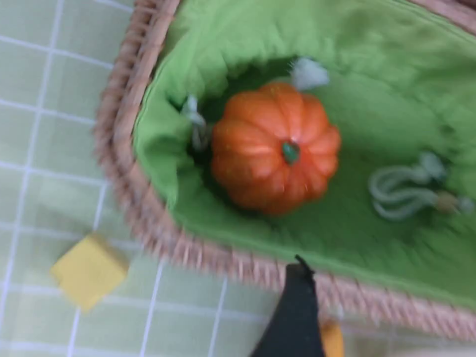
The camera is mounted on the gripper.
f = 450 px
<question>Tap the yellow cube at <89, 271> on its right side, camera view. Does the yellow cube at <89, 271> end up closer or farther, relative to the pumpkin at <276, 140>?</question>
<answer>Farther</answer>
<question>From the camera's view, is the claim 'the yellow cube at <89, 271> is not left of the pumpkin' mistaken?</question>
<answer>Yes</answer>
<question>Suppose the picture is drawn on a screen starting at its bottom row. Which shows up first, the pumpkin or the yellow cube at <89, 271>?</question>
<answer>The yellow cube</answer>
